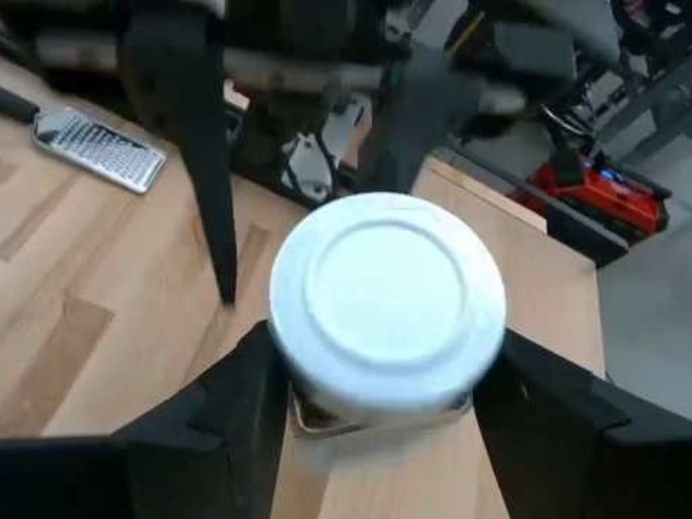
Sideways move to line up with the metal grater seen at x=72, y=136, please. (in inches) Roughly is fine. Digits only. Count left as positive.

10

How big is the gap between the gripper tips and the white lid seen at x=389, y=304? (in inches) Roughly is fine. Digits only.

1

What is the remaining forward travel for the fingers to reach the metal grater seen at x=72, y=136? (in inches) Roughly is fine. Digits only.

14

